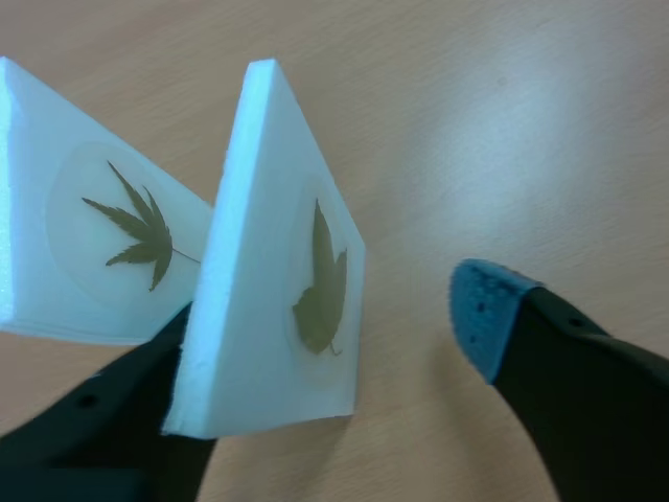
does the spot at (631, 227) sit further than 7.8 centimeters away from the lens
[1] No [2] Yes
Answer: 2
From the camera, how far is the spot at (440, 259)?
[1] 27.9 centimeters [2] 14.9 centimeters
Answer: 2
Could you work out the distance between the spot at (194, 163) and the spot at (328, 394)?
[1] 50.8 centimeters [2] 6.0 centimeters [3] 24.9 centimeters [4] 12.2 centimeters
Answer: 4
How much distance separates the camera from the spot at (468, 144)?
[1] 16.0 centimeters [2] 7.7 centimeters [3] 3.7 centimeters
Answer: 1
How far is the spot at (452, 129) to the spot at (440, 259)?
[1] 3.5 centimeters [2] 5.5 centimeters [3] 2.3 centimeters [4] 1.5 centimeters
Answer: 2
I need the actual distance from the spot at (468, 144) to the spot at (631, 227), not the on-screen one.
[1] 11.4 centimeters [2] 2.0 centimeters [3] 3.6 centimeters [4] 6.4 centimeters
Answer: 4
From the camera's point of view, which is nearer: the spot at (328, 394) or the spot at (599, 177)?
[1] the spot at (328, 394) [2] the spot at (599, 177)
Answer: 1
Is the spot at (452, 129) in excess of 7 centimeters from the lens?
[1] No [2] Yes
Answer: 2
